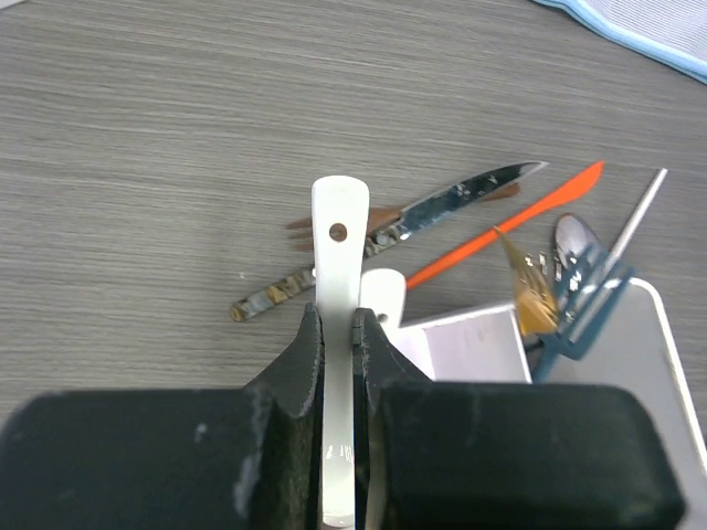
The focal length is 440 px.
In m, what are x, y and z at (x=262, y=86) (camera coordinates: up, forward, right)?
(0.121, 0.288, -0.061)

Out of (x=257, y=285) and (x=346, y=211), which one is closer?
(x=346, y=211)

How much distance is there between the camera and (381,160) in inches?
11.60

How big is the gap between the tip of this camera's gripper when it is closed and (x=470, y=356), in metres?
0.093

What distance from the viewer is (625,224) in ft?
1.049

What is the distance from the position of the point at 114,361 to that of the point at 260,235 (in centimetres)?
11.2

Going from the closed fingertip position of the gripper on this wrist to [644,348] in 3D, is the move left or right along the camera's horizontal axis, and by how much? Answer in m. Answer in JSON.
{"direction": "right", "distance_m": 0.116}

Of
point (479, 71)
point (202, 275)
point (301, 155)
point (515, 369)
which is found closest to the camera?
point (515, 369)

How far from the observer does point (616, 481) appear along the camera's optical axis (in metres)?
0.030

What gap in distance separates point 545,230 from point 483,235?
0.163 ft

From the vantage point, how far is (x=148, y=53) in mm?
279

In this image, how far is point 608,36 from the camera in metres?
0.340

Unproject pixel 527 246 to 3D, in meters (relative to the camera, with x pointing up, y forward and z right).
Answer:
(0.014, 0.304, 0.121)

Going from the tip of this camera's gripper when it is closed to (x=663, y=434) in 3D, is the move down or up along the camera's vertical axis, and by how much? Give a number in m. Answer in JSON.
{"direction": "down", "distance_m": 0.045}

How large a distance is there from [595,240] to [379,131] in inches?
6.82

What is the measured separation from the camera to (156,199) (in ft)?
0.873

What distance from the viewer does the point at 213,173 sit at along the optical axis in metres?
0.274

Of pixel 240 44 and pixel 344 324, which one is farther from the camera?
pixel 240 44

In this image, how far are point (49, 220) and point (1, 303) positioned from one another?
5.3 centimetres

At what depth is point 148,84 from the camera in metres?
0.276

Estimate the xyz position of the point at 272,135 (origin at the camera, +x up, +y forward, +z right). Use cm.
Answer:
(8.7, 28.4, -5.4)

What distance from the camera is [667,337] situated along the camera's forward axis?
6.24 inches

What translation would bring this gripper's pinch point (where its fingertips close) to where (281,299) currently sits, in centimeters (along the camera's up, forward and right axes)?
(-0.1, 11.1, -4.1)

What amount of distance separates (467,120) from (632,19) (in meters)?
0.174

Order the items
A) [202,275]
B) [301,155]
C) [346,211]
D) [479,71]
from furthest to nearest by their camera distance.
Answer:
[479,71] → [301,155] → [202,275] → [346,211]

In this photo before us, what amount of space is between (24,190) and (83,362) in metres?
0.108

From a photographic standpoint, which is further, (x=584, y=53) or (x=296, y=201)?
(x=584, y=53)
